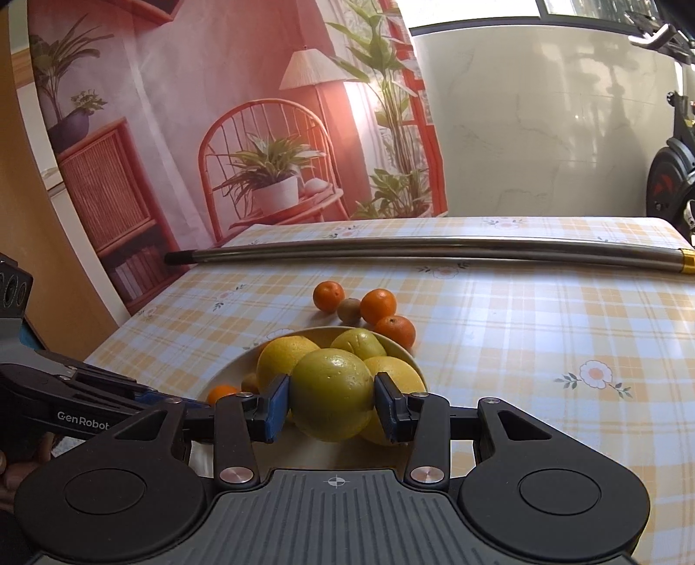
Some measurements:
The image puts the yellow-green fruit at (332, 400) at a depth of 4.8 inches.
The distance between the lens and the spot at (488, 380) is 9.0 inches.
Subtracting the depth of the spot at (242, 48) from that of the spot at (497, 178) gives 21.4 inches.
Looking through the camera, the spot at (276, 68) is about 28.7 inches away.
